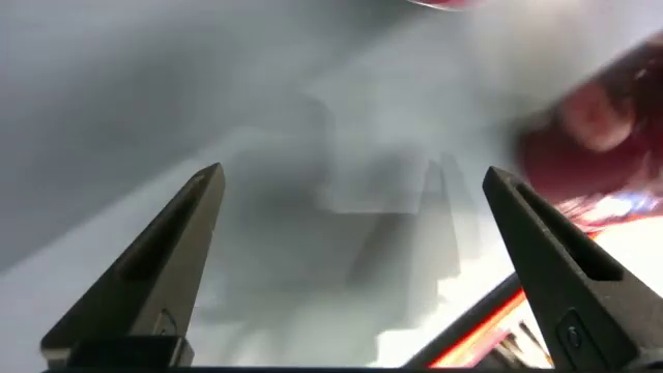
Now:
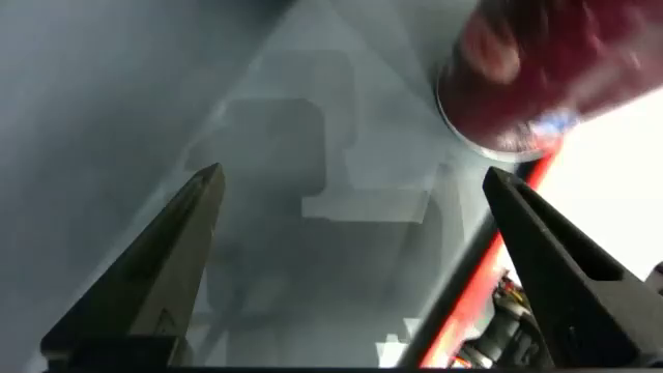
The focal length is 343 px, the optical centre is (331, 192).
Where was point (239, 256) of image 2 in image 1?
[302, 214]
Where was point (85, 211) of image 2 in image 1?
[176, 118]
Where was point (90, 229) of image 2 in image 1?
[175, 135]
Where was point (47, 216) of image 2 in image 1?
[141, 108]
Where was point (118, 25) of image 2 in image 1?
out of view
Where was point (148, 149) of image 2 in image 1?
[255, 87]
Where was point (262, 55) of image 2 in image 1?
[387, 47]
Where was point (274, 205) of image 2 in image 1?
[350, 181]
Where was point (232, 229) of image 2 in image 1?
[305, 187]
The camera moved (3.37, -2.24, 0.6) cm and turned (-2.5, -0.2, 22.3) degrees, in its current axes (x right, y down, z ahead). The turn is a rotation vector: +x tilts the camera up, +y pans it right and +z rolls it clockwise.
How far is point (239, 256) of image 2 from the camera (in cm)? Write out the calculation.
In image 1: (302, 214)
Lens distortion: small
With the camera's turn undone = (302, 214) rotated by (2.5, 0.2, -22.3) degrees = (311, 208)
Parallax in x = 311 - 239 = 72 px
Pixels from centre = 311 - 331 = -20 px
Depth = (focal length * move right - pixels from centre * move ahead) / parallax = (343 * 3.37 - (-20) * 0.6) / 72 = (1155.91 - (-12)) / 72 = 1167.91 / 72 = 16.2 cm
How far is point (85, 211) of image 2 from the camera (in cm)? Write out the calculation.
In image 1: (176, 118)
Lens distortion: small
With the camera's turn undone = (176, 118) rotated by (2.5, 0.2, -22.3) degrees = (157, 167)
Parallax in x = 157 - 85 = 72 px
Pixels from centre = 157 - 331 = -174 px
Depth = (focal length * move right - pixels from centre * move ahead) / parallax = (343 * 3.37 - (-174) * 0.6) / 72 = (1155.91 - (-104.4)) / 72 = 1260.31 / 72 = 17.5 cm
